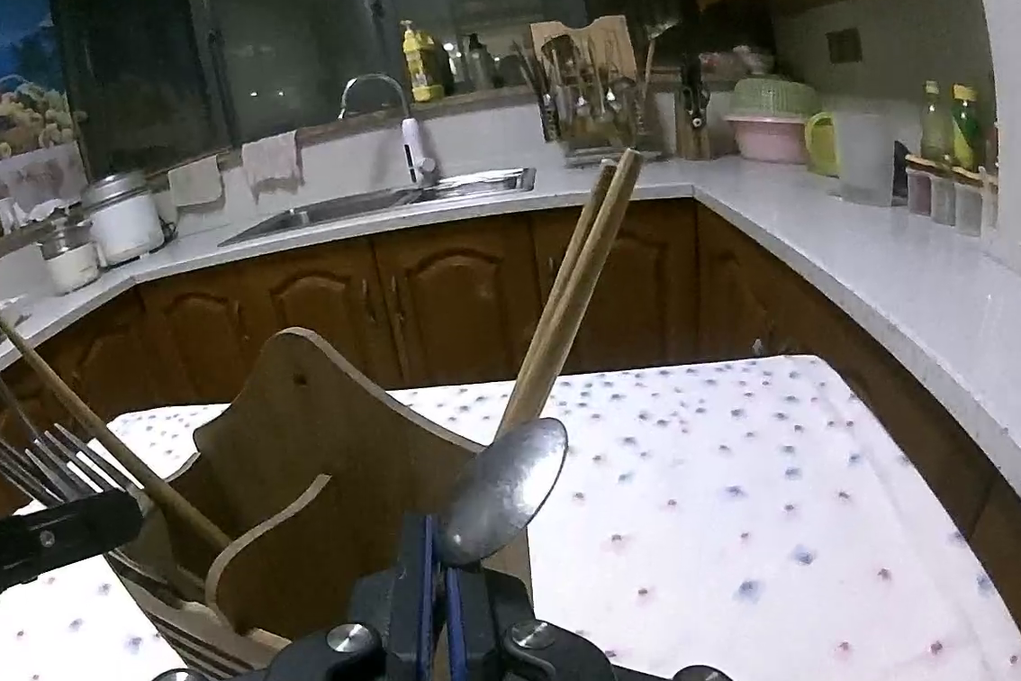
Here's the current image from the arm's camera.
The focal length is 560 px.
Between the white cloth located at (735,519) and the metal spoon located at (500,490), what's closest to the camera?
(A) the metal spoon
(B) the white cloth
A
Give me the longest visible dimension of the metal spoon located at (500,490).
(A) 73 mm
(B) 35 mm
B
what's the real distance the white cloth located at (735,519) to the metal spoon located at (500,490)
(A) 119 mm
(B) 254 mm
B
